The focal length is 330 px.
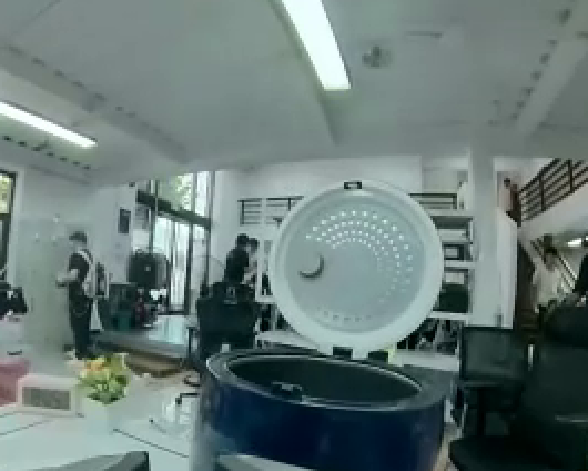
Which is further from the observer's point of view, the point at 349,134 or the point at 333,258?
the point at 349,134

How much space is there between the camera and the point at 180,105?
3.17 metres

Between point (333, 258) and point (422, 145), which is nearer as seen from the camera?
point (333, 258)

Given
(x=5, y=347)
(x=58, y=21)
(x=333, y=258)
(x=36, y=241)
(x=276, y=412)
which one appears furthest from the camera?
(x=36, y=241)

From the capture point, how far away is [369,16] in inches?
83.36

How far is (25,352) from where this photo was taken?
2.73m

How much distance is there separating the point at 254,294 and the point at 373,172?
293.9 centimetres

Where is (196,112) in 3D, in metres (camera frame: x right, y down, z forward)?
(-0.947, -1.304, 3.324)

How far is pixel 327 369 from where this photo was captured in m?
0.47

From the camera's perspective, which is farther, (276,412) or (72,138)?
(72,138)

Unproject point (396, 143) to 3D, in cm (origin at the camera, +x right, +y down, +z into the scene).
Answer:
(108.4, -96.2, 363.6)

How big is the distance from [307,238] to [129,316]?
494.2cm

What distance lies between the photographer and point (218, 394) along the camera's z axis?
29.5 centimetres

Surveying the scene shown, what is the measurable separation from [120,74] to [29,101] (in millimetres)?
953

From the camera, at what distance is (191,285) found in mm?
4980

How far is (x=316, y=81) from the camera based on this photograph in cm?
279.5

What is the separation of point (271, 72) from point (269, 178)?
8.150 ft

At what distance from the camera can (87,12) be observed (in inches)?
70.56

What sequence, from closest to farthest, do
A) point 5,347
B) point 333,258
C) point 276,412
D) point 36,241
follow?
point 276,412, point 333,258, point 5,347, point 36,241

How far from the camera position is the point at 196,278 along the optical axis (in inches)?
197.58

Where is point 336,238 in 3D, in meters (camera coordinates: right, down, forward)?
(0.068, 0.005, 0.557)

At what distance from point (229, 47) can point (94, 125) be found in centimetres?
177.3

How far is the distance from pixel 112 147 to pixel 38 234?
151.8 cm
